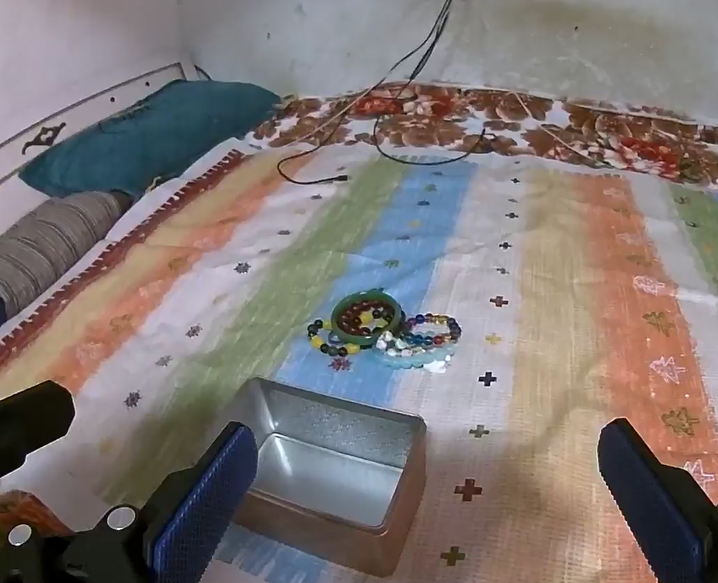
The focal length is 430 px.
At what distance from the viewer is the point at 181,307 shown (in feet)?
1.686

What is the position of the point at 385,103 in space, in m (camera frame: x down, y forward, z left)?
(-0.502, 1.070, -0.056)

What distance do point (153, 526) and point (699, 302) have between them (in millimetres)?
569

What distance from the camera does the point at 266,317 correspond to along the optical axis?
0.479 m

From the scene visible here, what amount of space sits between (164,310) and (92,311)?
0.456 ft

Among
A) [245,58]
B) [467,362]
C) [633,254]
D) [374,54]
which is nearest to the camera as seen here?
[467,362]

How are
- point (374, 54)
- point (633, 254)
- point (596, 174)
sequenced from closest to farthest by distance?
1. point (633, 254)
2. point (596, 174)
3. point (374, 54)

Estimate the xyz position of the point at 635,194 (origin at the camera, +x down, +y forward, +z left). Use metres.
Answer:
(-0.181, 0.636, -0.483)

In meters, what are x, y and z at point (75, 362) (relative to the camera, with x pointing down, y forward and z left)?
(0.081, 0.442, 0.356)

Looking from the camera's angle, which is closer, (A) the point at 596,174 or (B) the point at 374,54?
(A) the point at 596,174

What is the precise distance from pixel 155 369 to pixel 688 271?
67.8 centimetres

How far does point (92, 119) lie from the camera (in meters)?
0.965

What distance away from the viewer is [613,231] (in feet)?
1.767

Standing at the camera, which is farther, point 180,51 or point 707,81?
point 180,51

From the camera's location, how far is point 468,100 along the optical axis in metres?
0.998

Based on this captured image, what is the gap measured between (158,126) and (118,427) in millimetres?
792

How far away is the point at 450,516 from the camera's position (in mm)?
267

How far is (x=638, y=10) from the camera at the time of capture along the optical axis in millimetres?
711

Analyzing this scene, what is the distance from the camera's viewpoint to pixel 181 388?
39.9 cm

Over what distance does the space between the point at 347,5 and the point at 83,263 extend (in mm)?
919

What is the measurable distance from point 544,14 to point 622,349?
0.894m

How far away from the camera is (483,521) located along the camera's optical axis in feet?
0.846

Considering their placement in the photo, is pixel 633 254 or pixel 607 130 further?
pixel 607 130
